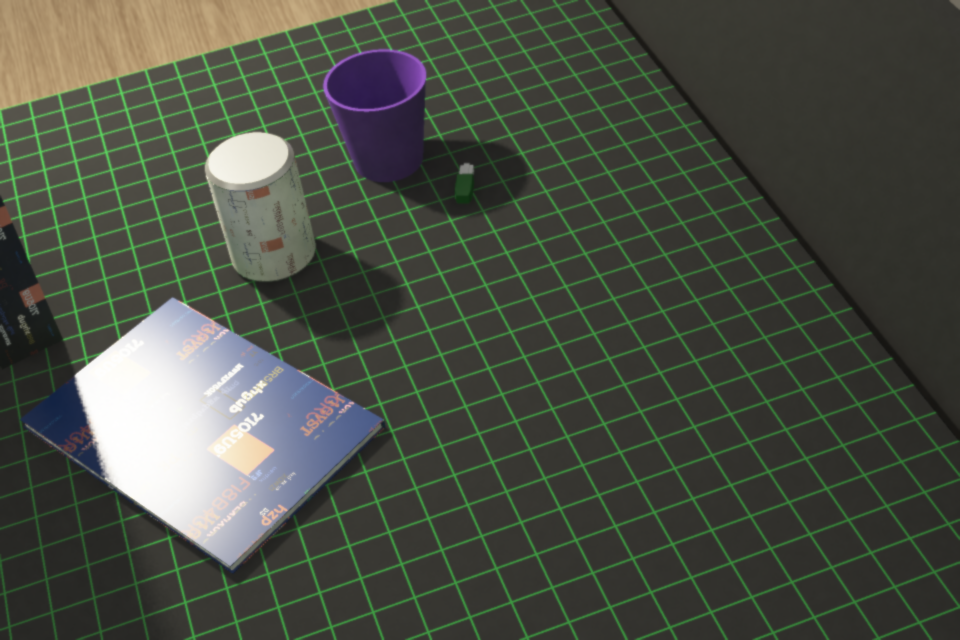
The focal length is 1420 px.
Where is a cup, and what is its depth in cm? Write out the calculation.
Pixel: (384, 130)
Edge pixels: (374, 50), (374, 180)
Apparent span = 180 - 50 = 130 px
Actual span ≈ 11.8 cm
Distance from the camera = focal length × actual span / apparent span = 1420 × 11.8 / 130 = 128.9 cm
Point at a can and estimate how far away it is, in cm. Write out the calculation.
Pixel: (261, 206)
Edge pixels: (241, 135), (283, 278)
Apparent span = √((283 - 241)² + (278 - 135)²) = 149 px
Actual span ≈ 12.5 cm
Distance from the camera = focal length × actual span / apparent span = 1420 × 12.5 / 149 = 119.1 cm
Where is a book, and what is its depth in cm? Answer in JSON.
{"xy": [204, 431], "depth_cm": 109.5}
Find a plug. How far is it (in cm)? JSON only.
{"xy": [464, 184], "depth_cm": 127.1}
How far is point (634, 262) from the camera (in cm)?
119.7
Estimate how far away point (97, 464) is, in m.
1.082
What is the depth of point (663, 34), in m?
1.389
